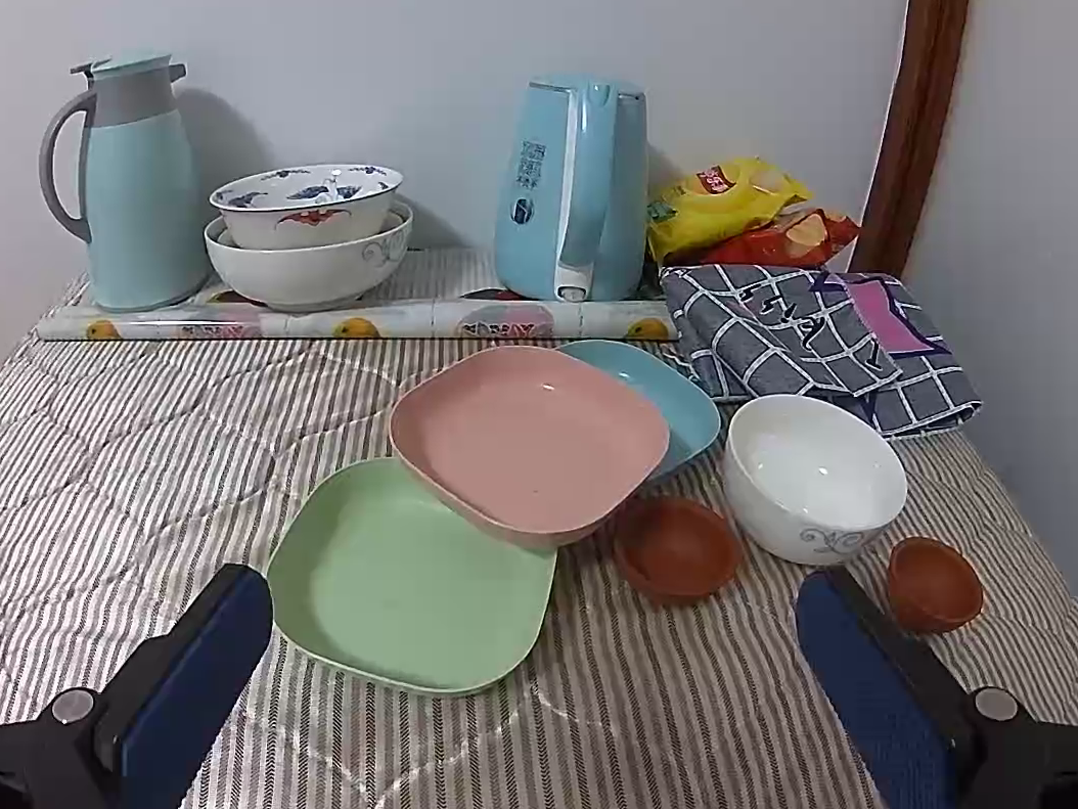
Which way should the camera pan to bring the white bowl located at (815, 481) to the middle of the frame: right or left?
right
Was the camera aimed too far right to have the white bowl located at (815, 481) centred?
no
